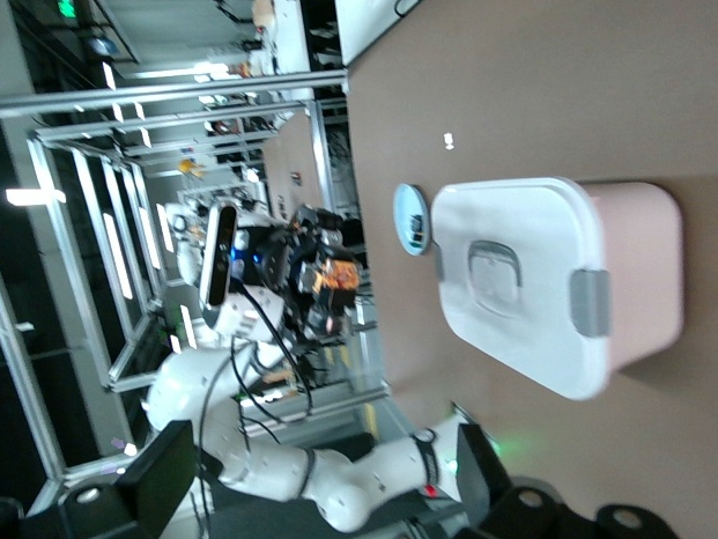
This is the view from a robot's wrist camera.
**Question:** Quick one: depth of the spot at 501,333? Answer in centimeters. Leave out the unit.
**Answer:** 58.1

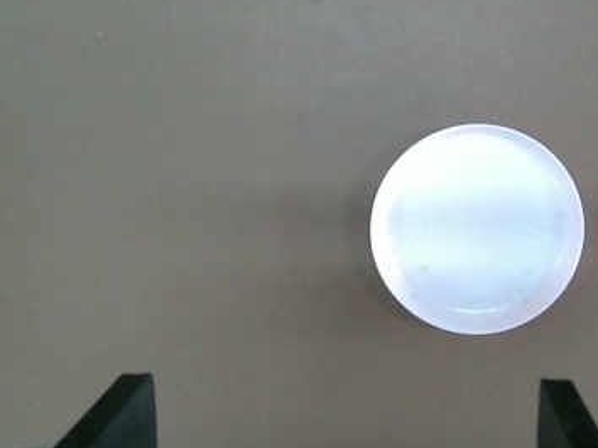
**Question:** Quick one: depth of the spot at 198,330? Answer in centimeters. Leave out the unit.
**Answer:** 63.4

